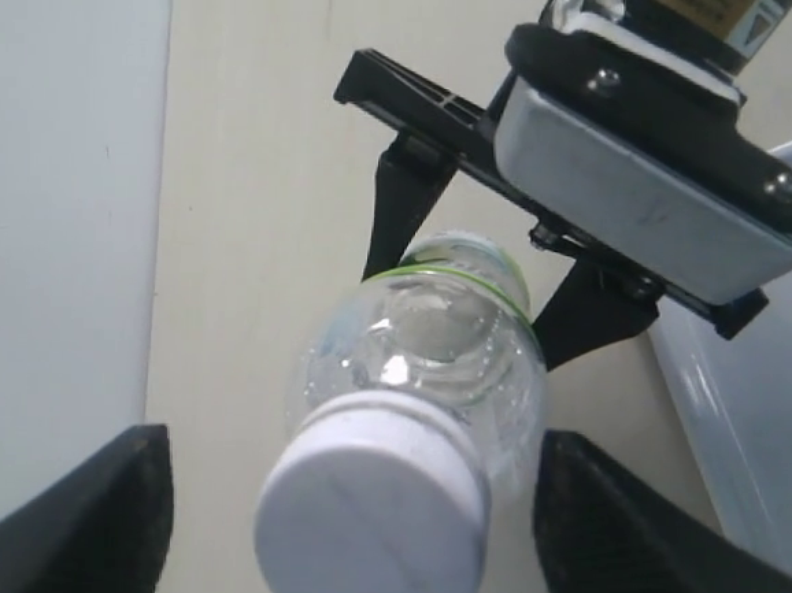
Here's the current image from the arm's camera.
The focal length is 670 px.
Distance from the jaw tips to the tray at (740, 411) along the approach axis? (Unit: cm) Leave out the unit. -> 13.8
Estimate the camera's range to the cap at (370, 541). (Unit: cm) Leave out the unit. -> 10.1
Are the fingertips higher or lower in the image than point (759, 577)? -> higher
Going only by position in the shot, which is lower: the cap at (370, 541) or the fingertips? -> the cap at (370, 541)
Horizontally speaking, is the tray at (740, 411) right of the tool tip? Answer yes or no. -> yes
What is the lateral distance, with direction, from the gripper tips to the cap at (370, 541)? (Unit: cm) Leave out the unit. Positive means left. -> -0.1
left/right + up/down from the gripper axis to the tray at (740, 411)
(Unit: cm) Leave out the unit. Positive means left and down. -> -15.3, 6.6
